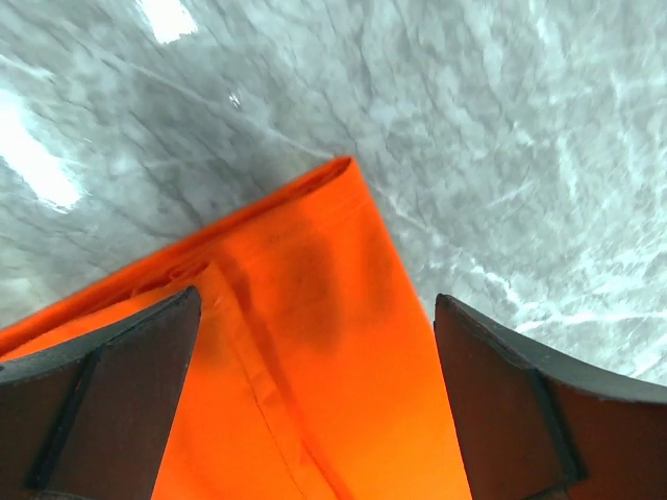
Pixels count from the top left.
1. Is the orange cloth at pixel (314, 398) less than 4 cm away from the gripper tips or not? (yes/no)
No
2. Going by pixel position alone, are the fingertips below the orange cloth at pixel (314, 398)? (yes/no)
No
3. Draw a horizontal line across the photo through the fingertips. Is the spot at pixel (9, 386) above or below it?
Below
